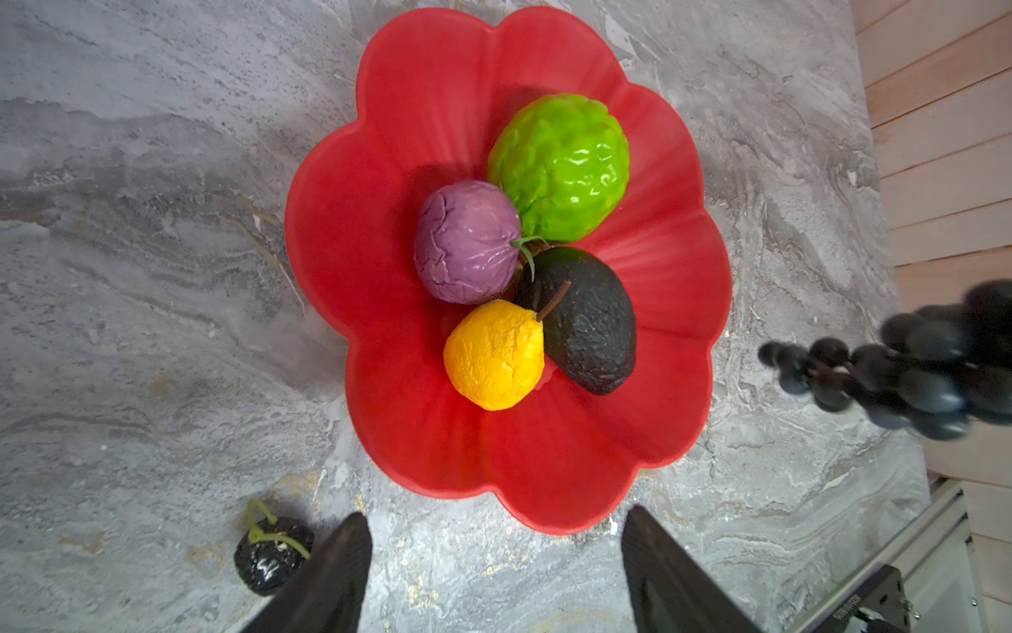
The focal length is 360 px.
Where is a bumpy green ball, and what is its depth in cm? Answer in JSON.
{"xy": [562, 164], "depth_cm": 17.1}
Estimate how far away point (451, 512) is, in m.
0.203
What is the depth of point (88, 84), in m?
0.155
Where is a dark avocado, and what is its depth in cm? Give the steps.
Position in the image: (592, 323)
Edges: (542, 251), (622, 382)
Size in the image = sqrt((622 - 542)^2 + (382 - 251)^2) = 153 px
True size: about 8.4 cm
Distance = focal length * true size / size in the image = 360 * 8.4 / 153 = 19.8 cm
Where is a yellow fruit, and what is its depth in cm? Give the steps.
Position in the image: (493, 356)
Edges: (459, 393), (535, 317)
Size in the image = sqrt((535 - 459)^2 + (393 - 317)^2) = 107 px
True size: about 5.3 cm
Distance = focal length * true size / size in the image = 360 * 5.3 / 107 = 17.8 cm
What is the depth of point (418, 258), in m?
0.179
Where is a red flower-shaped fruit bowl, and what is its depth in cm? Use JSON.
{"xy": [438, 82], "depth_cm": 18.0}
